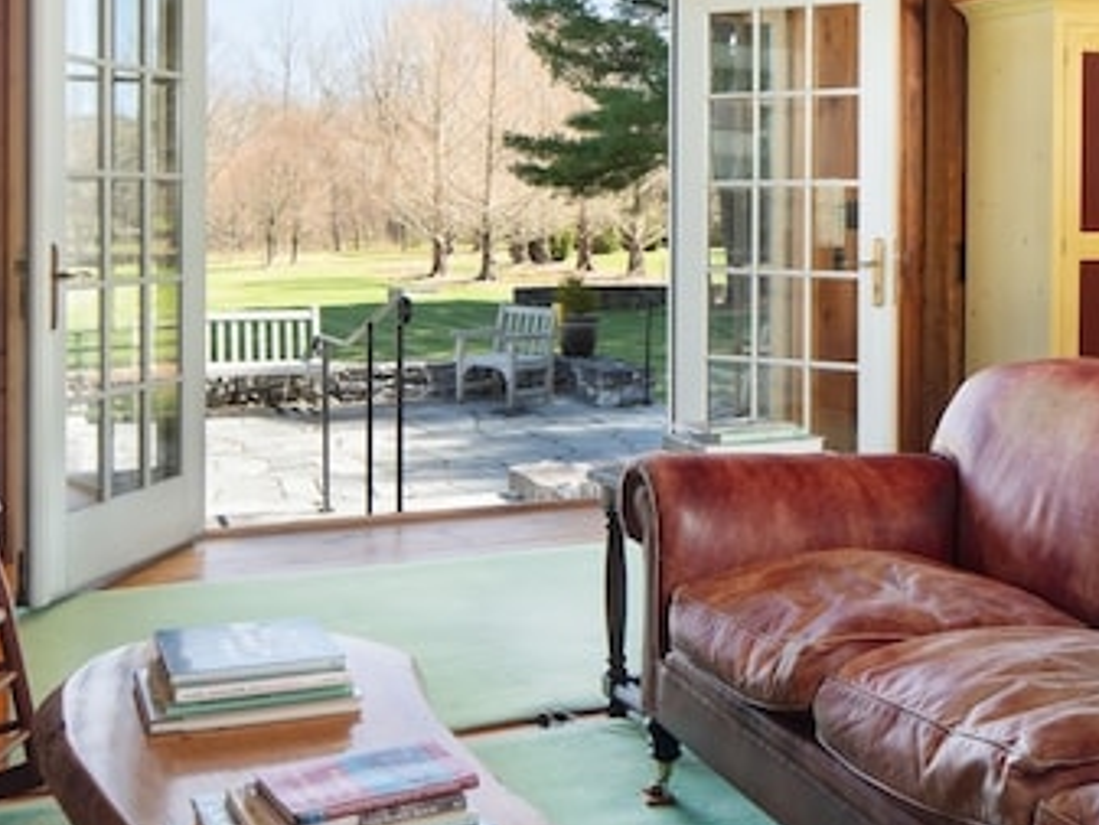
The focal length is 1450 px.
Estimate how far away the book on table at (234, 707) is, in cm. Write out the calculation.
Edge pixels: (137, 699), (358, 699)
True span: about 30.2 cm
Span in the image = 358 - 137 = 221 px
Distance = focal length * true span / span in the image = 1450 * 30.2 / 221 = 198.1 cm
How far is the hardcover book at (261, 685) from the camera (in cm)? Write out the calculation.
Edge pixels: (150, 683), (352, 689)
True span: about 27.9 cm
Span in the image = sqrt((352 - 150)^2 + (689 - 683)^2) = 202 px
Distance = focal length * true span / span in the image = 1450 * 27.9 / 202 = 200.3 cm
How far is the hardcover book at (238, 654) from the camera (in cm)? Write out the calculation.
Edge pixels: (157, 659), (340, 643)
True span: about 26.2 cm
Span in the image = sqrt((340 - 157)^2 + (659 - 643)^2) = 184 px
Distance = focal length * true span / span in the image = 1450 * 26.2 / 184 = 206.5 cm
